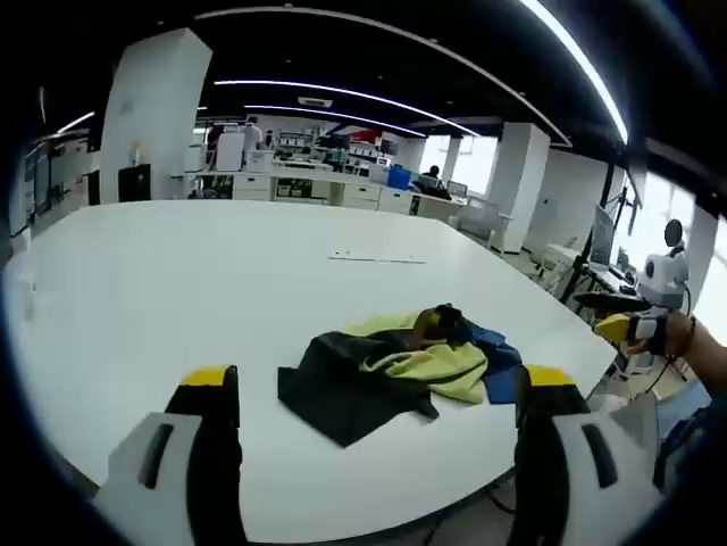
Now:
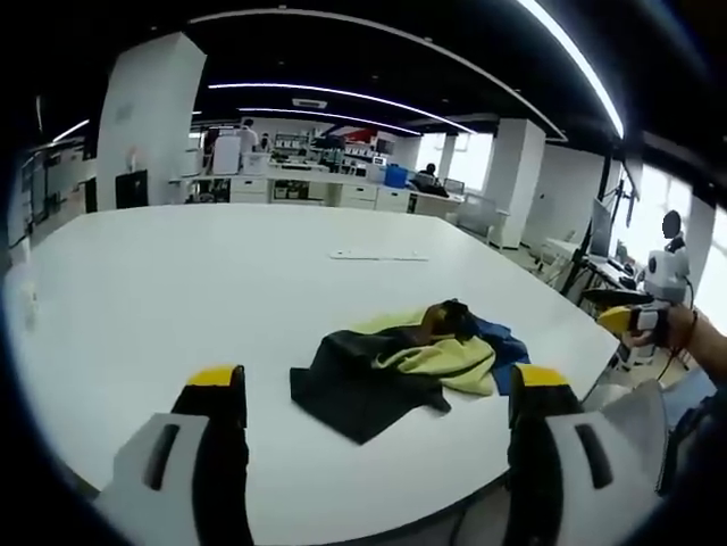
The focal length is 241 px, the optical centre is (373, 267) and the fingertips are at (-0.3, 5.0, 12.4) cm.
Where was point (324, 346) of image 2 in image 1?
[312, 347]
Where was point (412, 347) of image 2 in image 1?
[402, 351]
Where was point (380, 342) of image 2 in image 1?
[370, 345]
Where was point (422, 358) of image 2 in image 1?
[411, 363]
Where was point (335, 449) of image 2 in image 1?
[321, 451]
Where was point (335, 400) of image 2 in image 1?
[322, 402]
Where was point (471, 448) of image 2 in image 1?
[458, 456]
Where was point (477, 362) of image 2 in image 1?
[468, 369]
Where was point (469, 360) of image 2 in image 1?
[460, 366]
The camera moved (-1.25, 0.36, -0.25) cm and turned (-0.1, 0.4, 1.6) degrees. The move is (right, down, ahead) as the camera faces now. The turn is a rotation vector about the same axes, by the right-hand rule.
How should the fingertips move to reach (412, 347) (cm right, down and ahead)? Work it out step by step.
In image 1: (402, 351)
Lens distortion: small
Corrected for the turn = (402, 351) rotated by (0.1, -0.4, -1.6) degrees = (403, 350)
Parallax in x = 403 - 412 = -9 px, too small to triangulate
Depth by eye: about 31.4 cm
Right of the camera: about 5.4 cm
Down from the camera: about 10.9 cm
Offset = (right, down, depth) - fingertips = (5.4, 10.9, 31.4) - (-0.3, 5.0, 12.4) = (5.7, 5.9, 19.0) cm
Would closing now pinch that exact spot? no
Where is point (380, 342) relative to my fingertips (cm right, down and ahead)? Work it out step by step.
In image 1: (370, 345)
Lens distortion: small
Corrected for the turn = (370, 345) rotated by (0.1, -0.4, -1.6) degrees = (370, 345)
Parallax in x = 370 - 380 = -10 px
Pixels from centre = 370 - 373 = -3 px
Depth = (focal length * move right - pixels from centre * move ahead) / parallax = (241 * (-1.25) - (-3) * (-0.25)) / (-10) = (-301.25 - 0.75) / (-10) = -302 / (-10) = 30.2 cm
Right of the camera: about 0.9 cm
Down from the camera: about 9.6 cm
Offset = (right, down, depth) - fingertips = (0.9, 9.6, 30.2) - (-0.3, 5.0, 12.4) = (1.2, 4.6, 17.8) cm
Would closing now pinch that exact spot? no
